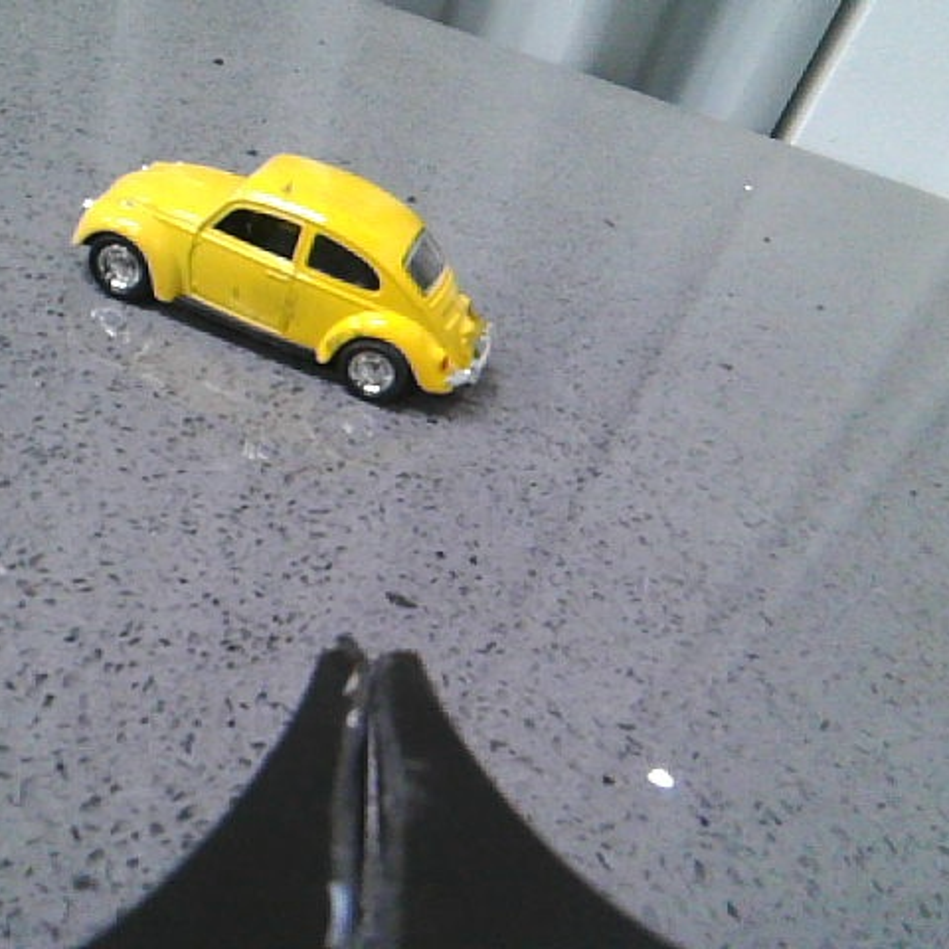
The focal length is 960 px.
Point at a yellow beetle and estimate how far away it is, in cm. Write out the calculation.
Position in the image: (299, 248)
Edge pixels: (114, 186), (489, 339)
Apparent span = sqrt((489 - 114)^2 + (339 - 186)^2) = 405 px
Physical span: about 10.5 cm
Depth = focal length * physical span / apparent span = 960 * 10.5 / 405 = 24.9 cm
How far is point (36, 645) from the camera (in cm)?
16.3
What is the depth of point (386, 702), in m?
0.10
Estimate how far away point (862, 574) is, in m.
0.25
